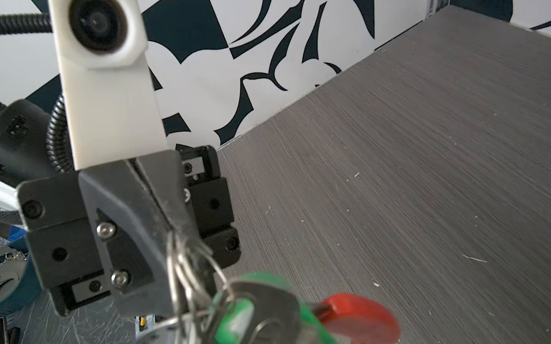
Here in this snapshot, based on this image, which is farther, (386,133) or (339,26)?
(339,26)

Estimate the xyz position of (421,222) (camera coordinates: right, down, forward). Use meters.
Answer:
(0.200, 0.070, 0.421)

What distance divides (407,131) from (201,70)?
0.419 meters

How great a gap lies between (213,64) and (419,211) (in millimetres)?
469

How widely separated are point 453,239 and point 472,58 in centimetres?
34.6

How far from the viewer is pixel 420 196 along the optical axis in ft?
1.460

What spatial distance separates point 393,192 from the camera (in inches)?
18.07

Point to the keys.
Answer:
[259, 339]

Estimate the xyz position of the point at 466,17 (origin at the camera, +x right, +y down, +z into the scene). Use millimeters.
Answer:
(374, -287, 653)

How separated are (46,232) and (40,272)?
0.057 feet

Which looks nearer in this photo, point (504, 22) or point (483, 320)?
point (483, 320)

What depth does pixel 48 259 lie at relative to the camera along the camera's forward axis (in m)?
0.102

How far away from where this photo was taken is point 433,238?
1.326 ft

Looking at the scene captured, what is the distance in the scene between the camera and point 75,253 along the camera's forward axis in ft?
0.354

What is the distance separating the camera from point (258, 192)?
532 mm

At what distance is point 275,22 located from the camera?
60.5cm

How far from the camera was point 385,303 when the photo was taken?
368mm

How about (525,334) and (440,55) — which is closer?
(525,334)
